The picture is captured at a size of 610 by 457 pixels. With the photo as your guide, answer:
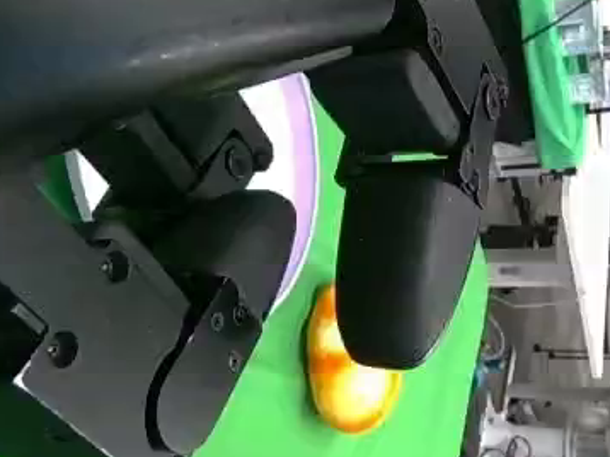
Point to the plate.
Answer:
(283,135)

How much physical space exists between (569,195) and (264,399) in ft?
2.821

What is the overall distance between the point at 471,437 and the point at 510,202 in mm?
2169

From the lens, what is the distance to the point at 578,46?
37.66 inches

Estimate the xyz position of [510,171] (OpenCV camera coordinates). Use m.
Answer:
(0.354, -0.099, 1.126)

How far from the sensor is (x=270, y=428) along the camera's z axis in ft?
1.392

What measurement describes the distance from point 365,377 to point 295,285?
7.7cm

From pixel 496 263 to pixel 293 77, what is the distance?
1.121 meters

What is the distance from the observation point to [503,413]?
3.083 metres

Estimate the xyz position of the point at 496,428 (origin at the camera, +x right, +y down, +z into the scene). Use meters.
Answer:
(0.822, 0.867, 2.821)

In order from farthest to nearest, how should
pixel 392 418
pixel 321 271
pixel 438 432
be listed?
pixel 438 432, pixel 392 418, pixel 321 271

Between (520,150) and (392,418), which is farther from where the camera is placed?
(520,150)

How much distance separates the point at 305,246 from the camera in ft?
1.412

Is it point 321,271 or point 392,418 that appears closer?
point 321,271

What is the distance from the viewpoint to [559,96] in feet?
3.215

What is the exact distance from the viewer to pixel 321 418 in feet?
1.560

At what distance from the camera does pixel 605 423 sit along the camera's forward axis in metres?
2.580

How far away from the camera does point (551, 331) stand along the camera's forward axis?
441.1 cm
